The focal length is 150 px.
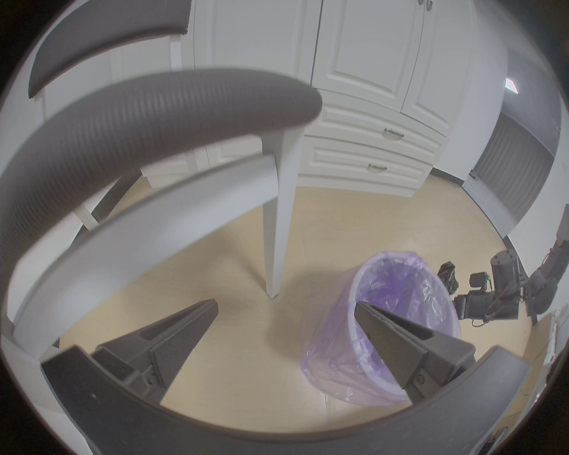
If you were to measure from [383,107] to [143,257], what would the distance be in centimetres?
78.3

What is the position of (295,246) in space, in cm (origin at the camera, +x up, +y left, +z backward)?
(-6.2, -3.9, -52.6)

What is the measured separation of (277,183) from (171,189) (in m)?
0.084

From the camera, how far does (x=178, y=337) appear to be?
0.174ft

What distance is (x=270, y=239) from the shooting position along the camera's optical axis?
200 millimetres

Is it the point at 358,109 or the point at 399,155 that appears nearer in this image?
the point at 358,109

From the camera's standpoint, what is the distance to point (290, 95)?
0.063m

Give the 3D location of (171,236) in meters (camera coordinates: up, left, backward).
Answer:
(-0.005, 0.068, -0.081)

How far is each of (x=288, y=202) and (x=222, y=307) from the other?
1.192ft

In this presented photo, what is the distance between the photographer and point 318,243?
1.780 feet

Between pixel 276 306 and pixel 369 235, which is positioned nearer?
pixel 276 306

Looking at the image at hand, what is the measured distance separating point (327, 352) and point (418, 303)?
0.205m

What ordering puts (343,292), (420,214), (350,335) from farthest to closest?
(420,214)
(343,292)
(350,335)

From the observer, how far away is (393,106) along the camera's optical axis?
432 mm

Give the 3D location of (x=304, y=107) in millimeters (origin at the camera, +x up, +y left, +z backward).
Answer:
(66, -11, -71)

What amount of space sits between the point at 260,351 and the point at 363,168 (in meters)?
0.827

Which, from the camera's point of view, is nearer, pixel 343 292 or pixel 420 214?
pixel 343 292

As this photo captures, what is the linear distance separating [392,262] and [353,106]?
1.856ft

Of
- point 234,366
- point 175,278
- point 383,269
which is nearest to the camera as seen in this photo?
point 383,269

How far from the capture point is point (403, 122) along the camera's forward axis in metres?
0.473

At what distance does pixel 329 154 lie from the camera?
2.033 ft

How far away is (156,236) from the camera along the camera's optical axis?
0.073m

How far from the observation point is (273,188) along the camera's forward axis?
0.429 ft
